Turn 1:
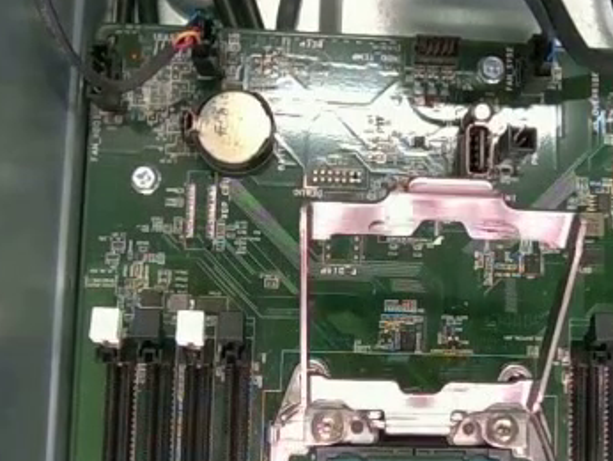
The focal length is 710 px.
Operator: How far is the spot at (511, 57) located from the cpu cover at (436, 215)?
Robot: ~7.8cm
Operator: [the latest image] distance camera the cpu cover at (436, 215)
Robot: That's 14.7cm.
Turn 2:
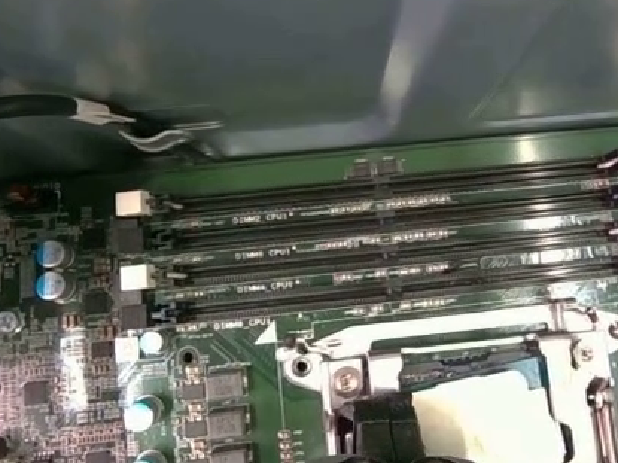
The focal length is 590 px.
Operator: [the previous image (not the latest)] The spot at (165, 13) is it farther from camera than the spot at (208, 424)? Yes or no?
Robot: Yes.
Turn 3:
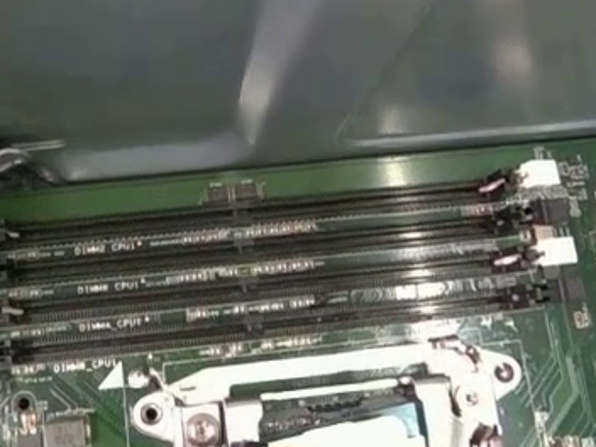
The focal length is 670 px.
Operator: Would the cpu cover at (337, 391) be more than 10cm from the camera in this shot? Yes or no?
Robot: Yes.
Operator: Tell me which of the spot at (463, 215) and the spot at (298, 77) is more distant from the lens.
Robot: Probably the spot at (463, 215).
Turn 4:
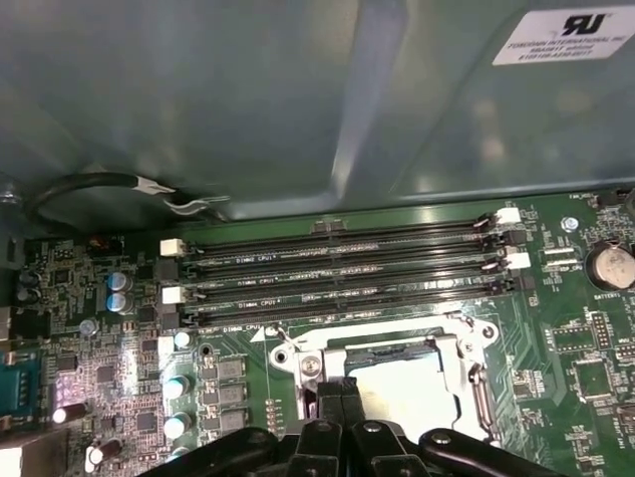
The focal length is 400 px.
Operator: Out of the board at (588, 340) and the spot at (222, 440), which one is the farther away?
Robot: The board at (588, 340) is further.
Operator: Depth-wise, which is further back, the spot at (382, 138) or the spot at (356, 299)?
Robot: The spot at (356, 299) is more distant.
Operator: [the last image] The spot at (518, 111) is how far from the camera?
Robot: It's about 11.8cm away.
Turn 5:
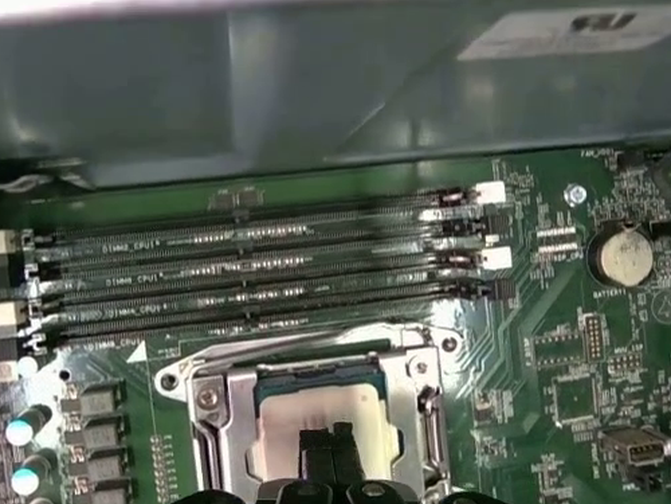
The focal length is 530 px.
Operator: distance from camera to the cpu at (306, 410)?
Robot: Maybe 17.0cm.
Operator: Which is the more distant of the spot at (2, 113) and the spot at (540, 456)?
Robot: The spot at (540, 456) sits farther back.
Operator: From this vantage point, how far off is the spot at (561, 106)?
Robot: 12.1cm from the camera.
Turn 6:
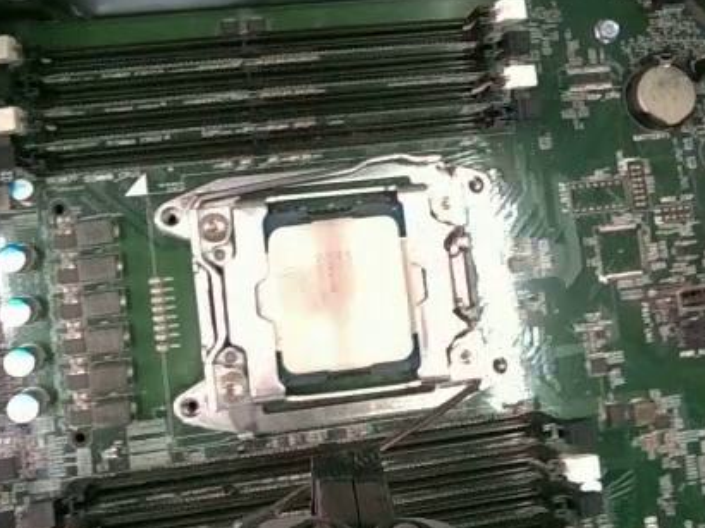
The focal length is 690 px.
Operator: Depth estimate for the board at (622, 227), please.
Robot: The board at (622, 227) sits about 22.4cm away.
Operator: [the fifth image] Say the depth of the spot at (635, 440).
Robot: The spot at (635, 440) sits about 18.9cm away.
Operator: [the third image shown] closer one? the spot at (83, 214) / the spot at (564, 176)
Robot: the spot at (83, 214)
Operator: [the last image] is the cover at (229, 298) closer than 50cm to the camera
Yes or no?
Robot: Yes.
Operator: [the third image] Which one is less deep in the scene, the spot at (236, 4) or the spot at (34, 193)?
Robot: That's the spot at (236, 4).
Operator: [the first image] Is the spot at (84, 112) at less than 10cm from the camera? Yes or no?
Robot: No.
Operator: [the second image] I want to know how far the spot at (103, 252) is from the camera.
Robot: Around 17.8cm.
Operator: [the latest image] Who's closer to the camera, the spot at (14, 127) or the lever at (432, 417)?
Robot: That's the spot at (14, 127).
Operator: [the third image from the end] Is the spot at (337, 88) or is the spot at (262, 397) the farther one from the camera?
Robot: My answer is the spot at (262, 397).
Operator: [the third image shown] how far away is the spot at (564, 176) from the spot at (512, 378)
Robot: approx 6.0cm
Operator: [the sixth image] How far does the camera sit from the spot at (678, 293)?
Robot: It's roughly 21.3cm from the lens.
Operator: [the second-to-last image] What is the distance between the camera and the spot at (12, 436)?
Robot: 15.2cm, roughly.
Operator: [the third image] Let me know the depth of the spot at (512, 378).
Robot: Roughly 18.9cm.
